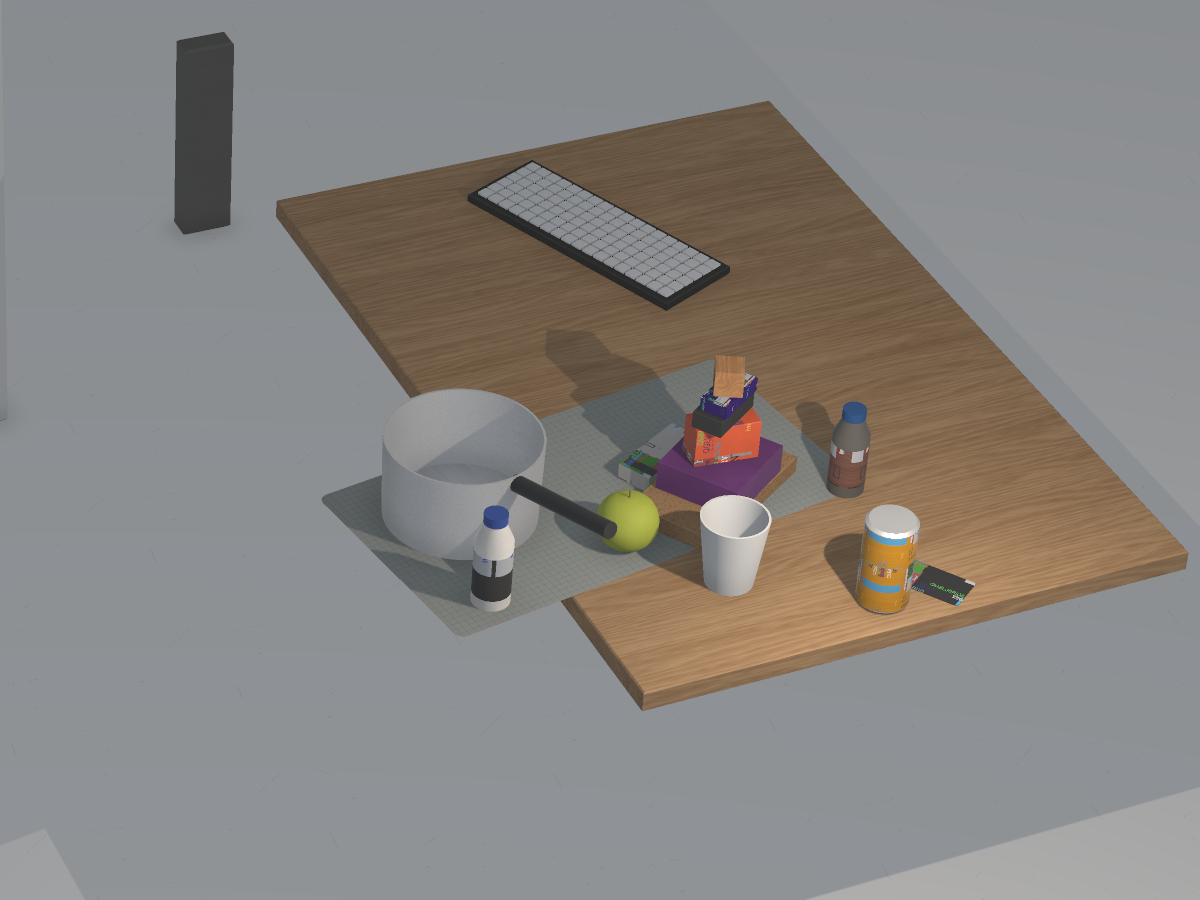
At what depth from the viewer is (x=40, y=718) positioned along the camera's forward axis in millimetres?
6112

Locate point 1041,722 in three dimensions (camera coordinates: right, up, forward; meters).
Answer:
(0.637, -0.393, 6.257)

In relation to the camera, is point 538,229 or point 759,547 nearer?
point 759,547

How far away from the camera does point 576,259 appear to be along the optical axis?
5.796 meters

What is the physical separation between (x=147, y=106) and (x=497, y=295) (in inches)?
73.17

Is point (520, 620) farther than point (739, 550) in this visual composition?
Yes

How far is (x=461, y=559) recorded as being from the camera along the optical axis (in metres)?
5.260

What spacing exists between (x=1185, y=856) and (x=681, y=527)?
113.1 centimetres

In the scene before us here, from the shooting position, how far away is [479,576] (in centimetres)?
515.9

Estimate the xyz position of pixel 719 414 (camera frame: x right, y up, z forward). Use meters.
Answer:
(0.146, 0.043, 5.285)

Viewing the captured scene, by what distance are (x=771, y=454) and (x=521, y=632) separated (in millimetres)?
1059

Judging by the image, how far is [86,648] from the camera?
6243 millimetres

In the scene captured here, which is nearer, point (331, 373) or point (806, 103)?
point (331, 373)

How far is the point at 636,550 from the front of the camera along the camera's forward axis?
5.277 meters

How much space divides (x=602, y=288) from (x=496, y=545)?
2.350ft

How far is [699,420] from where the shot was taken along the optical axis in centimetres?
529.8

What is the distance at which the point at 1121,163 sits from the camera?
24.586ft
